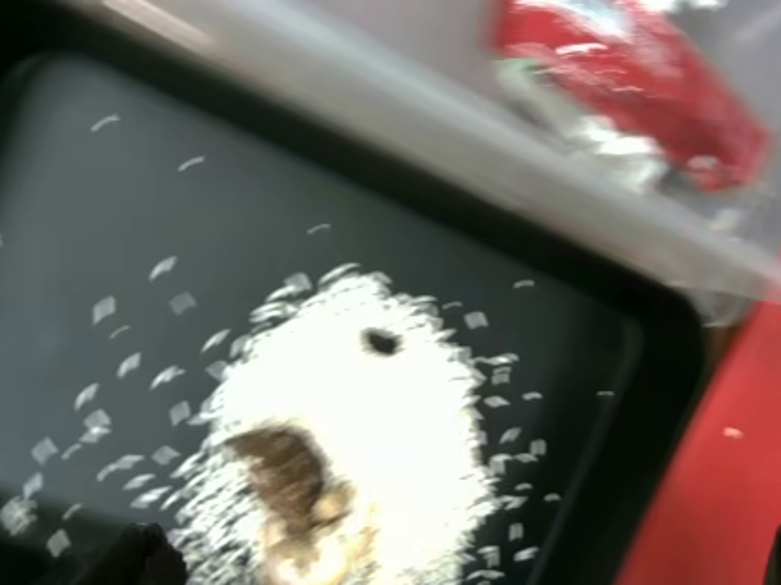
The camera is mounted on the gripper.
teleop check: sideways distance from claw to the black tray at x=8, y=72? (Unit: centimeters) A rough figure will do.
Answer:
15 cm left
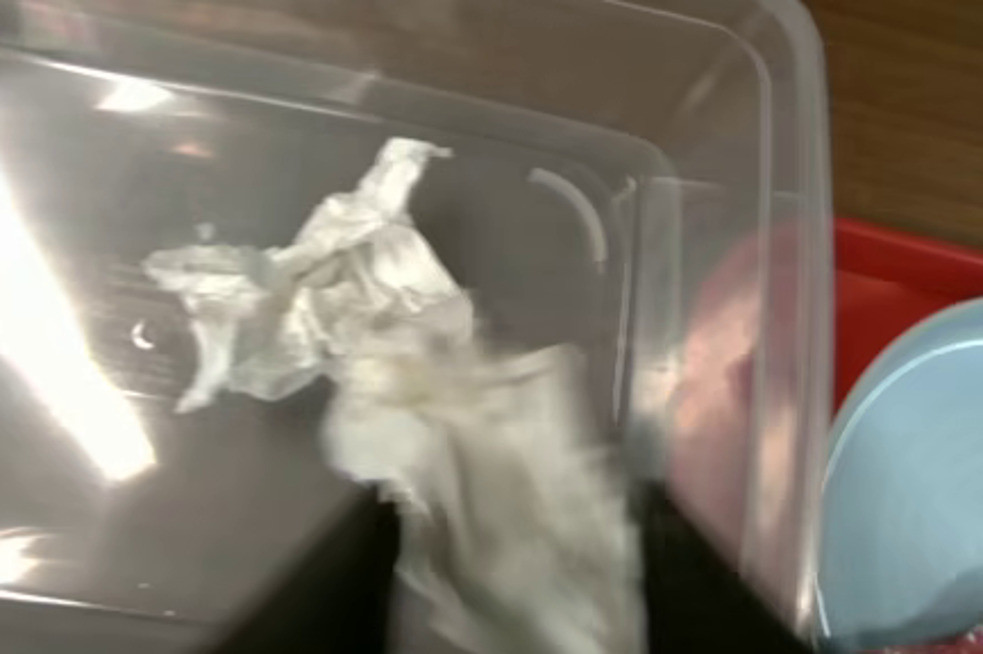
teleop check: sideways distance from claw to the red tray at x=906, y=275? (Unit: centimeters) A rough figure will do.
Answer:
14 cm right
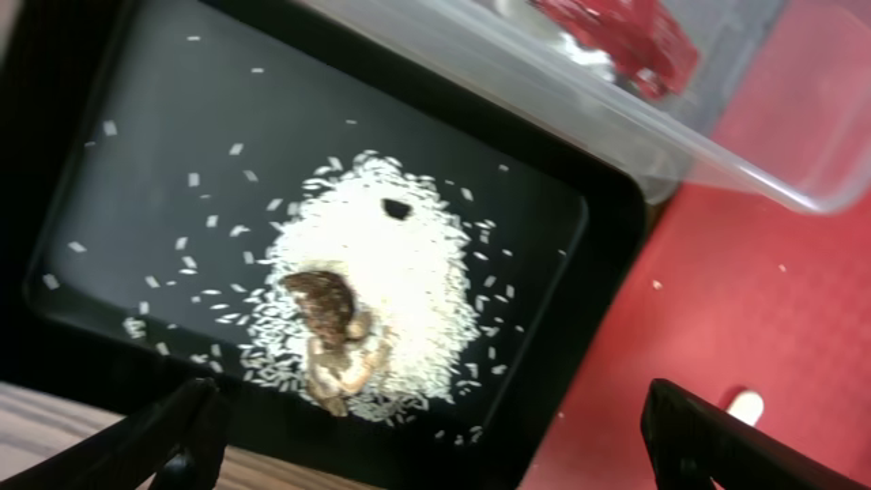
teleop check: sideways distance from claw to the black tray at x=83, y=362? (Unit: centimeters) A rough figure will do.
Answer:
16 cm left
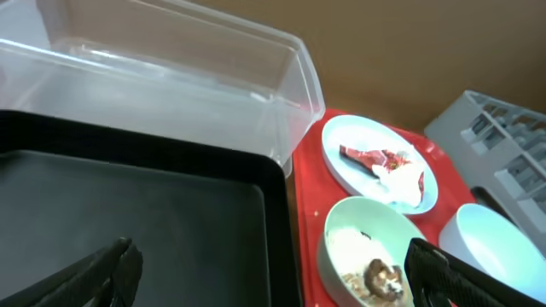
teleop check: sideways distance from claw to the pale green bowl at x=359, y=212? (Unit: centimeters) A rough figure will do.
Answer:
9 cm right
